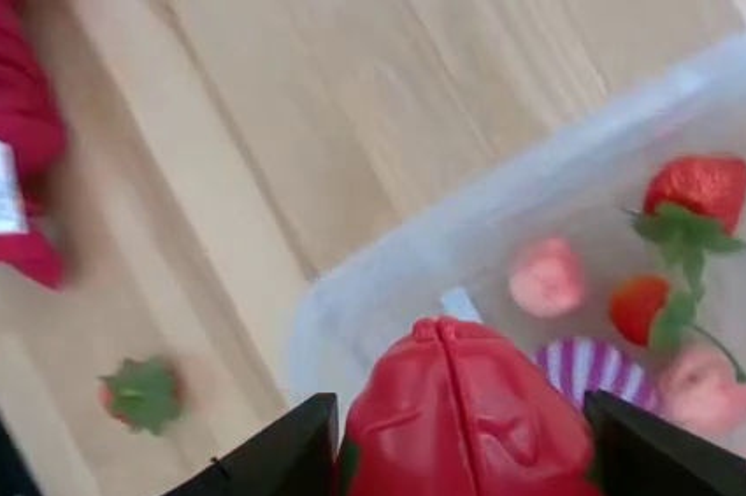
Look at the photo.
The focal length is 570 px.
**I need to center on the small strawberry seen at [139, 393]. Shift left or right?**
Left.

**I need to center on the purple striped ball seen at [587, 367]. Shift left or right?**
Right.

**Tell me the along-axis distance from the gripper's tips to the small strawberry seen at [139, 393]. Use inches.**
5.6 in.

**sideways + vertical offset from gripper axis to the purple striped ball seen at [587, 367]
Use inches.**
2.0 in to the right; 1.0 in down.

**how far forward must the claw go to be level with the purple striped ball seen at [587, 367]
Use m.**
0.076 m.

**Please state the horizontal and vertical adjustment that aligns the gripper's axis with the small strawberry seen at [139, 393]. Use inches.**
5.4 in to the left; 2.8 in down.

